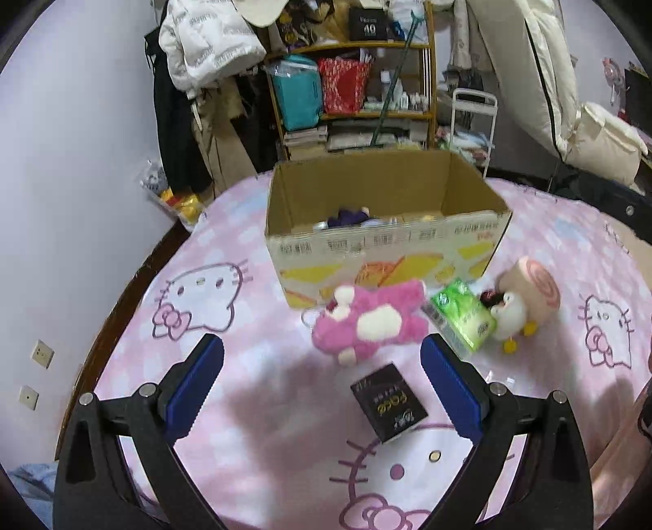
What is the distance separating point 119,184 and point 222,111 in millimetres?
546

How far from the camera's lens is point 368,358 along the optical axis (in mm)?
236

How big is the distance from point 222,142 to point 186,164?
18.7cm

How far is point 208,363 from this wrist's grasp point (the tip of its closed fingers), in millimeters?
62

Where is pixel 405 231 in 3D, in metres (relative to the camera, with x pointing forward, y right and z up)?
(0.201, 0.069, 0.029)

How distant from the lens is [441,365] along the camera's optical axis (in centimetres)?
8.8

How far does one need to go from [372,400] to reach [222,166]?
3.654 feet

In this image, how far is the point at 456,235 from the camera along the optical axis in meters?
0.211

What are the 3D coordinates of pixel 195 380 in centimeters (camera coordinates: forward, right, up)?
(7.8, -4.7, -4.3)

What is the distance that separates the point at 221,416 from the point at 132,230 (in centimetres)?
106.8

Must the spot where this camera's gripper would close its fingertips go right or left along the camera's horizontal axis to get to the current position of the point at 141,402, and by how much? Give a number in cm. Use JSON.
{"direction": "left", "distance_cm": 5.8}

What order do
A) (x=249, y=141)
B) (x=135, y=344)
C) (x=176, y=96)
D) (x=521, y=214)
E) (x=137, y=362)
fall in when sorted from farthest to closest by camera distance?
1. (x=249, y=141)
2. (x=176, y=96)
3. (x=521, y=214)
4. (x=135, y=344)
5. (x=137, y=362)

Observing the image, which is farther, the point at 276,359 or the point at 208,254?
the point at 208,254

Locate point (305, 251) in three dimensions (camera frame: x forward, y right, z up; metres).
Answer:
(0.210, -0.014, 0.012)

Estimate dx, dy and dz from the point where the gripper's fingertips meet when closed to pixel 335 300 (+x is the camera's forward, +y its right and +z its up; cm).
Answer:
(10.1, 1.2, 0.3)

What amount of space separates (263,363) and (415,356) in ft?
0.511

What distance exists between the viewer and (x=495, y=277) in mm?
278

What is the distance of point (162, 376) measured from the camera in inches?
9.36

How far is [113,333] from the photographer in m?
0.786

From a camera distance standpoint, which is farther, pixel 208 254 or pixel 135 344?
pixel 208 254

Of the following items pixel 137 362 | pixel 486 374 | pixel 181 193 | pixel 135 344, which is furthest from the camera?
pixel 181 193

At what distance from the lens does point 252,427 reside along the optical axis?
0.195 m

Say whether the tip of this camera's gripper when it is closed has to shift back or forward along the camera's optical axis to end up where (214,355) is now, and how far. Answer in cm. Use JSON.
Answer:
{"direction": "back", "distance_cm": 3.2}

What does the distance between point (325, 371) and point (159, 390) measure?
0.189 metres

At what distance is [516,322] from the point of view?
20.4 centimetres

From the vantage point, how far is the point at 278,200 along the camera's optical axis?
28.3 centimetres

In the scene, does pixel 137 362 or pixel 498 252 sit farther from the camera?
pixel 498 252
